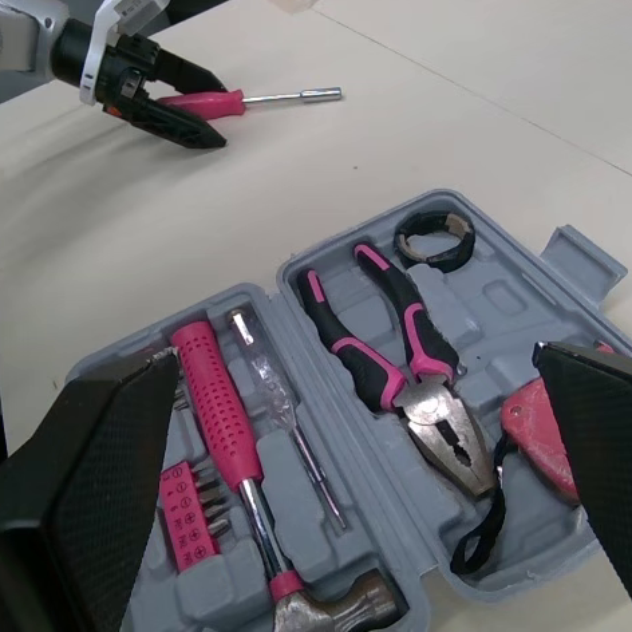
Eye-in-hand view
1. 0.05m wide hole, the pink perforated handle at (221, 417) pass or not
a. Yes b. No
a. Yes
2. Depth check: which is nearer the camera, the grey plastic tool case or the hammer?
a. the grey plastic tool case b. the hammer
b. the hammer
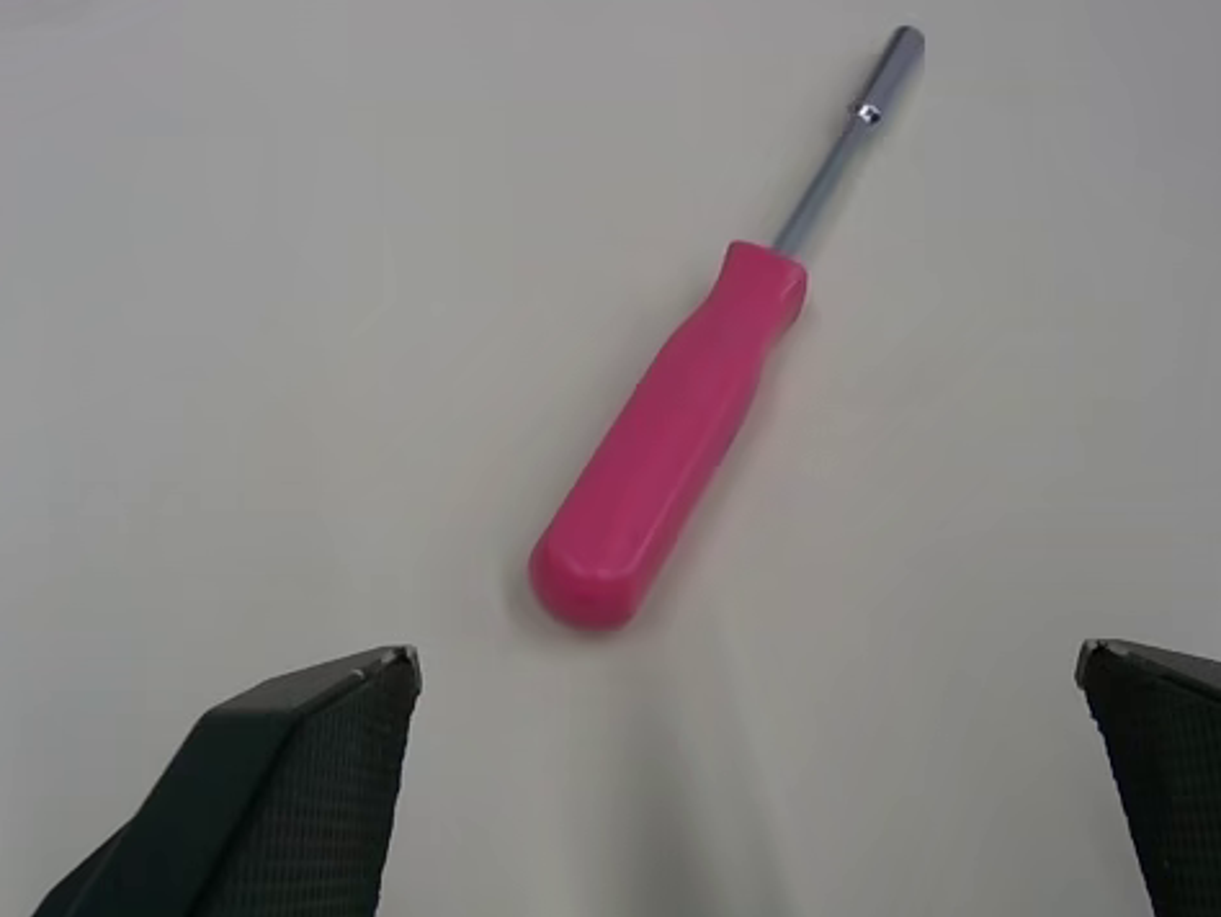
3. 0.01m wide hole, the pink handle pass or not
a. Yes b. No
b. No
